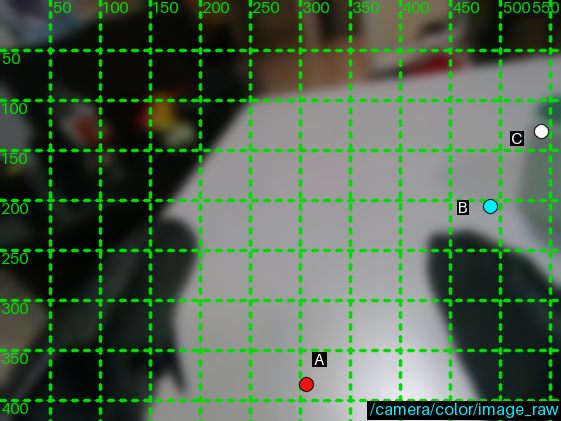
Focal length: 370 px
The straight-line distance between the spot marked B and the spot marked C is 0.07 m.
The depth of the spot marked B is 0.30 m.
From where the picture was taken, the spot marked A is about 0.22 m away.
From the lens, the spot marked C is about 0.26 m away.
